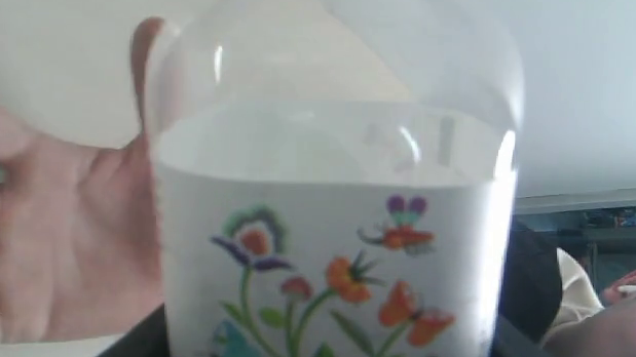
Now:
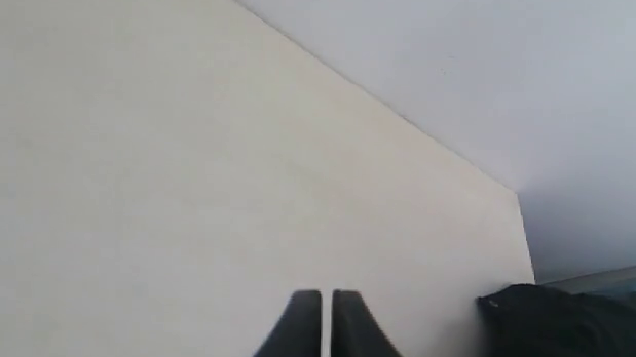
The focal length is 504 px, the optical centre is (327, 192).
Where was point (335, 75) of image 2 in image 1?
out of view
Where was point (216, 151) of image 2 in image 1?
out of view
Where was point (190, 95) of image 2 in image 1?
out of view
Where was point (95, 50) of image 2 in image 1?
out of view
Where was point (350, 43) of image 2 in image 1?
out of view
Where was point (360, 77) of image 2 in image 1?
out of view
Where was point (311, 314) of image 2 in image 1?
on the gripper
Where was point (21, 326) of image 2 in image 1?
out of view
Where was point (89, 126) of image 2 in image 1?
out of view
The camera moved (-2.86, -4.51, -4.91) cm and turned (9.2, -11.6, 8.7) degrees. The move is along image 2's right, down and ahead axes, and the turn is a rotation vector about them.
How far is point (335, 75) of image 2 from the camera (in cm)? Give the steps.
In image 1: out of view, so can't triangulate
Estimated depth ≈ 54.1 cm
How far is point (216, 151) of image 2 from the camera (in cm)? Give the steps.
In image 1: out of view, so can't triangulate
Estimated depth ≈ 38.5 cm
